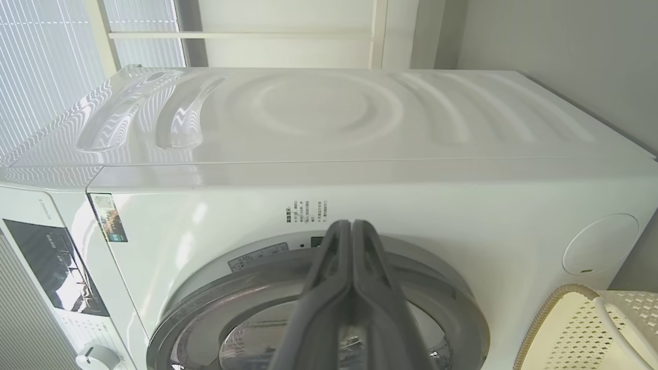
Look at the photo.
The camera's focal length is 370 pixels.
Input: What depth would a depth sensor at the camera report for pixel [117, 164]? No need to be exact. Tell me briefly.
Output: Close to 441 millimetres.
Input: Tell me which of pixel [567, 67] and pixel [352, 156] sits nearer to the lens. Tell me briefly.
Output: pixel [352, 156]
Input: Please compute the straight-line distance between pixel [463, 186] and pixel [106, 154]. No need to be exact. Tell me briefly.
Output: roughly 429 millimetres
Input: what is distance of pixel [463, 186] to the camera
No need to be exact. Answer in a sentence.
Output: It's roughly 416 millimetres from the lens.
Input: I need the actual distance from pixel [352, 156] to pixel [432, 34], not the on-screen one. No need to be exact. Tell me briefly.
Output: About 896 millimetres apart.
Input: Can you tell how far pixel [34, 37] is from the camera? No need to be exact. Answer in a sentence.
Output: That's 1246 millimetres.
